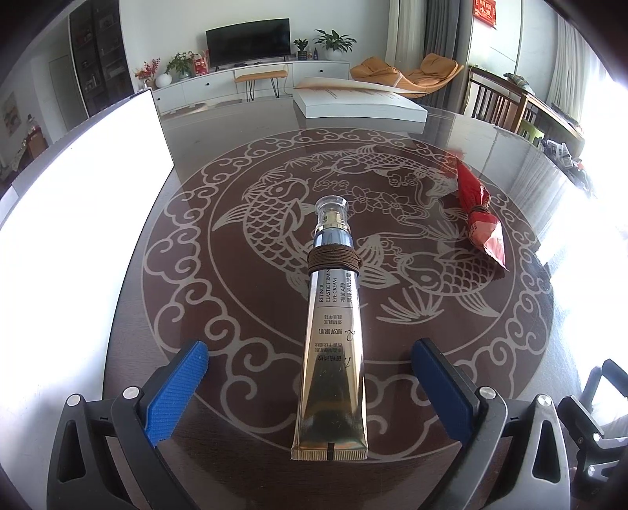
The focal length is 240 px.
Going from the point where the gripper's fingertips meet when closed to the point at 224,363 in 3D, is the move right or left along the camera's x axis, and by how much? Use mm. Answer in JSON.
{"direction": "left", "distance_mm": 41}

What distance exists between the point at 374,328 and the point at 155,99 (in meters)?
3.12

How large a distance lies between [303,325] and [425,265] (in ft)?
0.29

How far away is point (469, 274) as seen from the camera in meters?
0.14

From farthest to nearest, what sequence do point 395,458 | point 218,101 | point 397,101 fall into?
point 218,101 > point 397,101 > point 395,458

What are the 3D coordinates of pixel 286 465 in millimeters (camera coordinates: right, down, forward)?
(-9, 86, 82)

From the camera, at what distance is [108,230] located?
12.3cm

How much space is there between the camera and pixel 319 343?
0.09m

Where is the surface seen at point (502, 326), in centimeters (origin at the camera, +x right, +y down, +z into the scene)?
(12.6, 3.5, 11.6)

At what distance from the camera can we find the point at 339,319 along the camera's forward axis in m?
0.10

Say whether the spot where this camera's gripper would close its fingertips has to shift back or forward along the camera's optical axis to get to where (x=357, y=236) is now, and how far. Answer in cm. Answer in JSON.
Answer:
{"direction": "forward", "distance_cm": 2.8}

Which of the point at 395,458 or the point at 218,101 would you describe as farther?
the point at 218,101

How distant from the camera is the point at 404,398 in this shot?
9.9 centimetres

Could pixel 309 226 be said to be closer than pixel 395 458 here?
No

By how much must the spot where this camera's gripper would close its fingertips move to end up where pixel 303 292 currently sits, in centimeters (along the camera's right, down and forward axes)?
(-0.2, -2.4, 0.4)

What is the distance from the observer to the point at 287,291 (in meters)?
0.14

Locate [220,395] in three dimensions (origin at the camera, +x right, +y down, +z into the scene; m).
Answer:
(-0.042, 0.059, 0.101)

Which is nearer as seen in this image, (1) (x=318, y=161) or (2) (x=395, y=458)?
(2) (x=395, y=458)

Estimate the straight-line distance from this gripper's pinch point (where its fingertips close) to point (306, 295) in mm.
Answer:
22

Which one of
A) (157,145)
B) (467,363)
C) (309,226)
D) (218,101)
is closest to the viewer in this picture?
(467,363)

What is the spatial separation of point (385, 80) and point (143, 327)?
199.1cm

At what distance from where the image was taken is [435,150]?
24.8 centimetres

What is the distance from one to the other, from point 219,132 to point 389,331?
324mm

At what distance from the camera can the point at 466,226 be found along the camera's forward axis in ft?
0.55

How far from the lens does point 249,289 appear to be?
0.14 m

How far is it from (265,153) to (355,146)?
98 millimetres

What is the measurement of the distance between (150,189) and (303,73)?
2657mm
